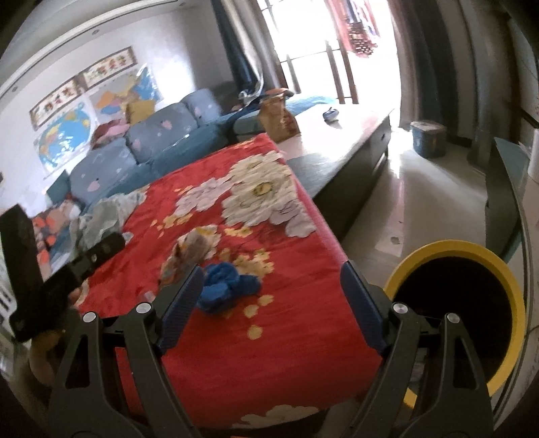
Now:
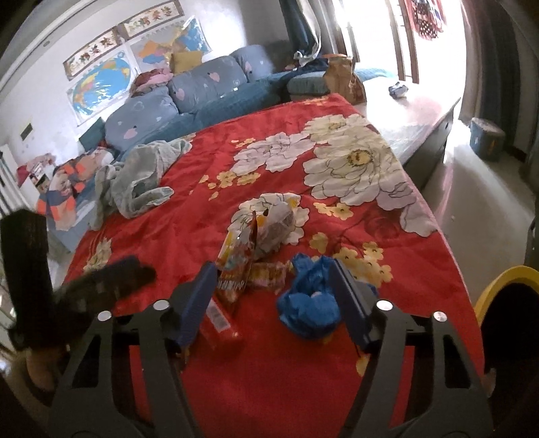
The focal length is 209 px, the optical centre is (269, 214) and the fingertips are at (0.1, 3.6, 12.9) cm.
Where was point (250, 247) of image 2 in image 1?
[176, 261]
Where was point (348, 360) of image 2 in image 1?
[242, 328]
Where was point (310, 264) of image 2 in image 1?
[213, 268]
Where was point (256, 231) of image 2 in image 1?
[180, 252]
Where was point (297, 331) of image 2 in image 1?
[204, 308]
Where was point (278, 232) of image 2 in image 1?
[195, 250]
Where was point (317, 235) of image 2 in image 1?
[223, 250]
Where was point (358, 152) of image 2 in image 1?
[262, 185]
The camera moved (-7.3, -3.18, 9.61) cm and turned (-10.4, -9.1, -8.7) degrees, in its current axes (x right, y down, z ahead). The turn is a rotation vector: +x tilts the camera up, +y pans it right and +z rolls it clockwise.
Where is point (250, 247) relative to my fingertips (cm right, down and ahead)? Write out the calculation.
In image 1: (176, 261)
Lens distortion: too large to triangulate
Estimated depth ≈ 19.5 cm
Right of the camera = (x - centre x) · depth / focal length = (250 - 269) · 19.5 / 209 = -1.8 cm
Down from the camera = (y - centre y) · depth / focal length = (247 - 214) · 19.5 / 209 = 3.1 cm
Offset = (right, down, depth) - fingertips = (-1.8, 3.1, 19.5) - (0.1, 3.6, 12.9) = (-1.9, -0.5, 6.6) cm
Between the fingers? no
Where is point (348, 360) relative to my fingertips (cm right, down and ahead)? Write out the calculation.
In image 1: (242, 328)
Lens distortion: too large to triangulate
Estimated depth ≈ 12.4 cm
Right of the camera ≈ 6.2 cm
Down from the camera ≈ 11.3 cm
Offset = (right, down, depth) - fingertips = (6.2, 11.3, 12.4) - (0.1, 3.6, 12.9) = (6.1, 7.7, -0.5) cm
Between the fingers? no
